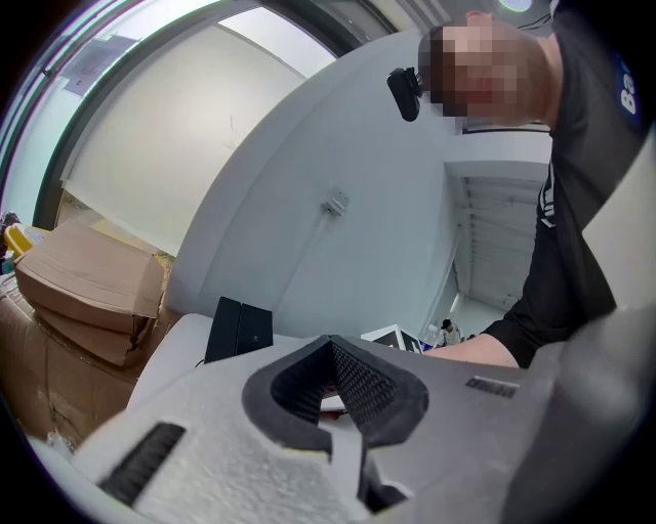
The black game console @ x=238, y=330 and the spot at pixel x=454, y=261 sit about 347.6 centimeters from each other.
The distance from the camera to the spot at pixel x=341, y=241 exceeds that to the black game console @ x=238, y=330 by 38.1 centimeters.
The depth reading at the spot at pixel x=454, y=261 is 253.5 centimeters.
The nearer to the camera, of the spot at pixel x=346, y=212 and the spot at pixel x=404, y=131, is the spot at pixel x=346, y=212.
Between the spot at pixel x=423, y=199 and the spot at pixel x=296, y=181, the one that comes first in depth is the spot at pixel x=296, y=181.
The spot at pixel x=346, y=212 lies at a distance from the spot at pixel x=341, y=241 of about 11.9 centimeters.
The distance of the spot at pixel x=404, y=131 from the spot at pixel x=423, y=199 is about 48.3 centimeters.
